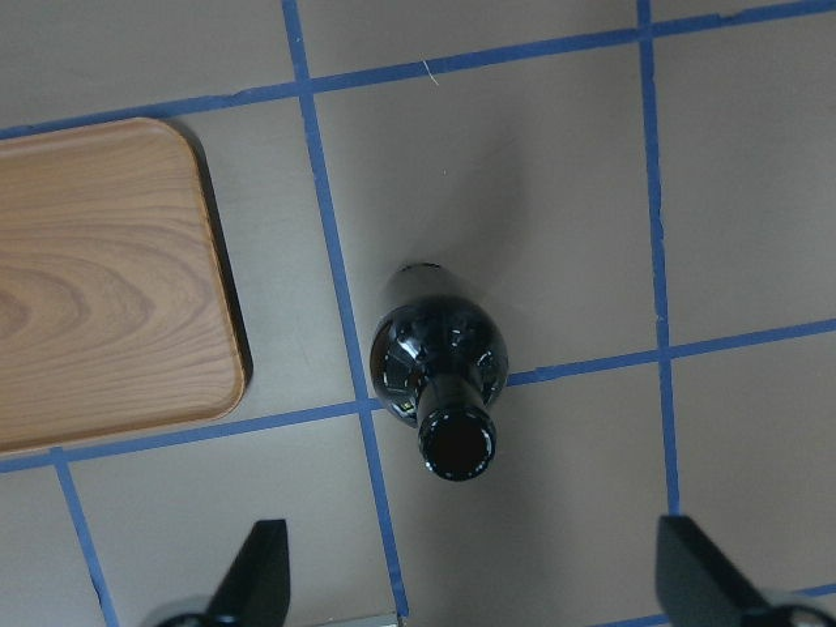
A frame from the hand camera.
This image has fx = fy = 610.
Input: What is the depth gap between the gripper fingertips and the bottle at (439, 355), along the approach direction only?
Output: About 133 mm.
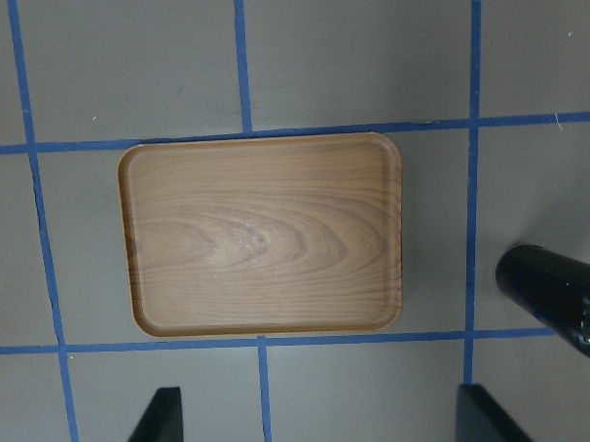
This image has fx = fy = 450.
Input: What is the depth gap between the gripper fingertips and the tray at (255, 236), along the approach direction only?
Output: About 357 mm.
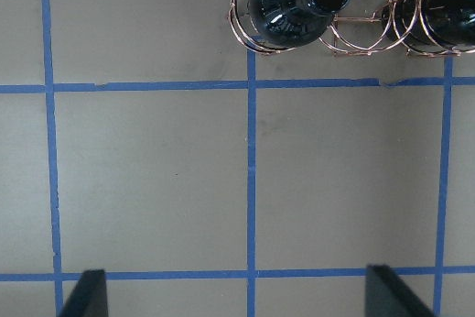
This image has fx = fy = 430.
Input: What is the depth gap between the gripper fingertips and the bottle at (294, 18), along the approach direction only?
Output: About 186 mm.
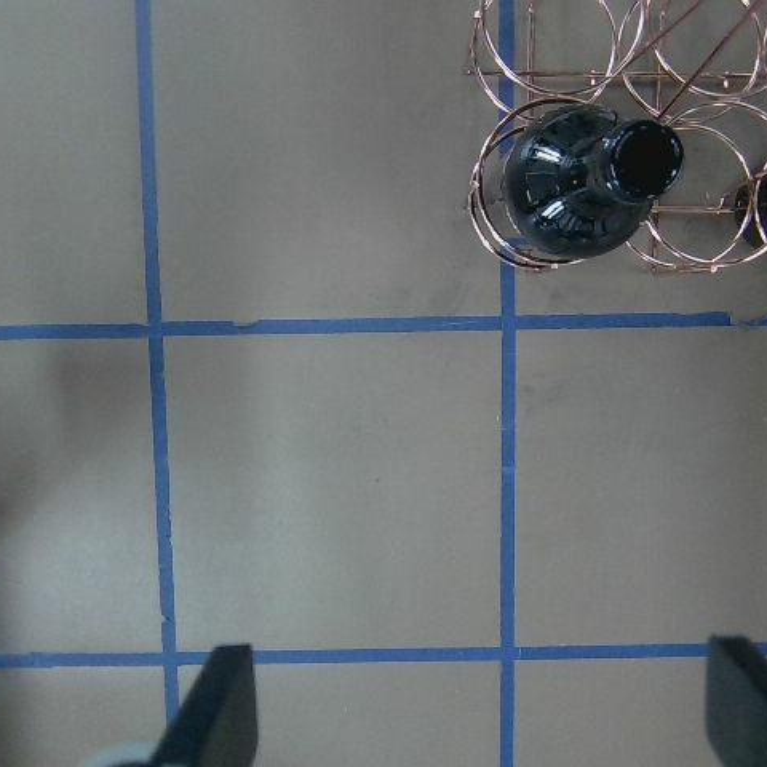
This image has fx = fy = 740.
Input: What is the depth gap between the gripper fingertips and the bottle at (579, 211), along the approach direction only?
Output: About 187 mm.
